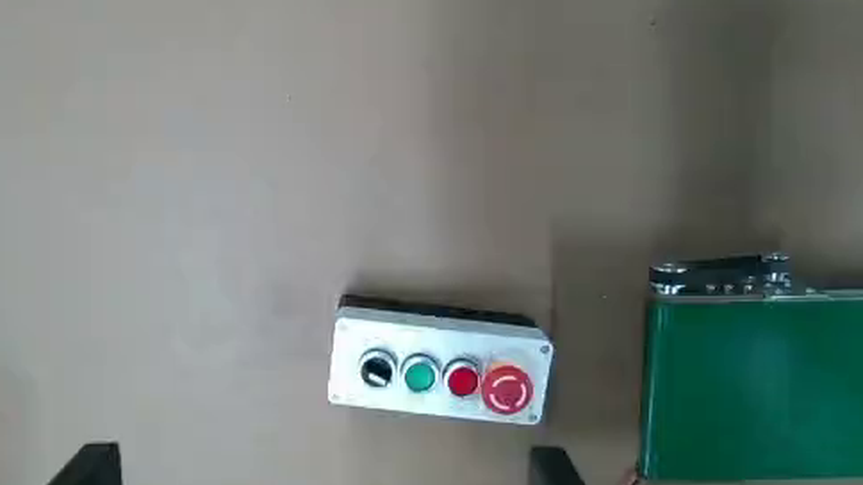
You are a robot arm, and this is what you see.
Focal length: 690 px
how far is the control box at [439, 366] off the gripper centerline, left or right?
Right 5.8 centimeters.
how far ahead along the gripper direction is the control box at [439, 366]
37.1 centimeters.
